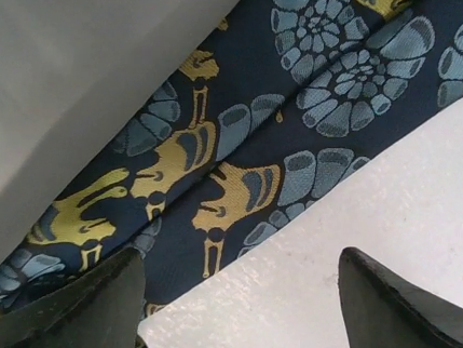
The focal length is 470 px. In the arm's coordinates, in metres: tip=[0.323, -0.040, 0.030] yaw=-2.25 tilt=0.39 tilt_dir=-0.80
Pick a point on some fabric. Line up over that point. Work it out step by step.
Fabric: pixel (372, 28)
Going straight down, the gripper lands at: (236, 227)
Gap right in the image ≈ 0.042 m
Gap up in the image ≈ 0.066 m
Image right, in the arm's axes = (cos(yaw), sin(yaw)) = (cos(-2.25), sin(-2.25)) = (-0.628, -0.778)
Image up, in the arm's axes = (-sin(yaw), cos(yaw)) = (0.778, -0.628)
Move = gap right × image right + gap up × image up = 0.042 × (-0.628, -0.778) + 0.066 × (0.778, -0.628) = (0.025, -0.074) m
New position = tip + move = (0.323, -0.040) + (0.025, -0.074) = (0.348, -0.114) m
Distance to move = √(0.025² + (-0.074)²) = 0.078 m
Lined up to begin with (within 0.02 m)? 0.078 ≥ 0.02, so no
